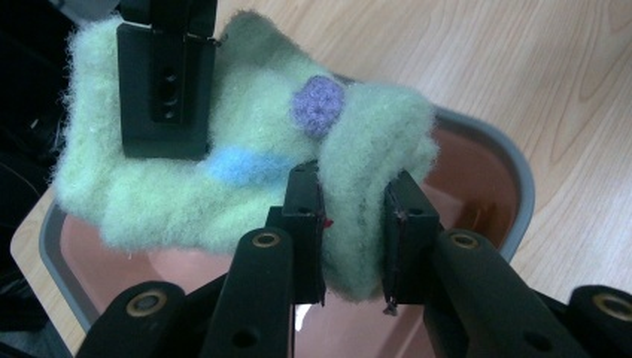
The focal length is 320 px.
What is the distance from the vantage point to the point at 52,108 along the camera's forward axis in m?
1.315

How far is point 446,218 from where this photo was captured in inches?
8.34

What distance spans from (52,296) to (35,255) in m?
0.066

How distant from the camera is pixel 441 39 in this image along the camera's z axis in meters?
0.273

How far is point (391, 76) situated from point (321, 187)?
8.59 inches

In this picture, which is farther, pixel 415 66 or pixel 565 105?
pixel 415 66

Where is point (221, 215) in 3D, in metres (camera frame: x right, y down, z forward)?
(-0.027, 0.010, 0.092)

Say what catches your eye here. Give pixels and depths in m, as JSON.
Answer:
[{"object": "glove", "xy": [224, 149], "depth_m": 0.090}]

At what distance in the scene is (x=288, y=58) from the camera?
0.097 meters

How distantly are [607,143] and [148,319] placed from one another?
0.847 feet

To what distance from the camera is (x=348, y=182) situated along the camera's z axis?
86 mm

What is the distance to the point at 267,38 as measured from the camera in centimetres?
9.7

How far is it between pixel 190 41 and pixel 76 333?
319 mm

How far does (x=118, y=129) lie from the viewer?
9.9 cm

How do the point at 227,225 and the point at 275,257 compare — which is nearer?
the point at 275,257

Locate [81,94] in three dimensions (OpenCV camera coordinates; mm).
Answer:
(-69, -25, 95)

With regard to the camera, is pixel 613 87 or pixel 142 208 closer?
pixel 142 208

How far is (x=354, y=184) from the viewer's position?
86 mm
